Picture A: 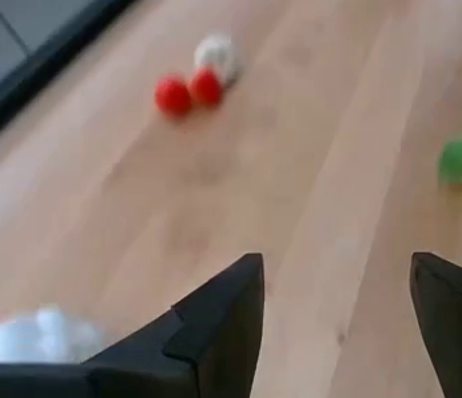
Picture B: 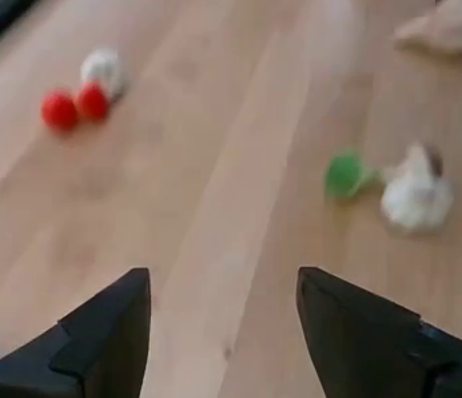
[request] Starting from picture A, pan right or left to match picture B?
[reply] right
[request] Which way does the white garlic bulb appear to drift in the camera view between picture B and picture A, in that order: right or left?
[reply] right
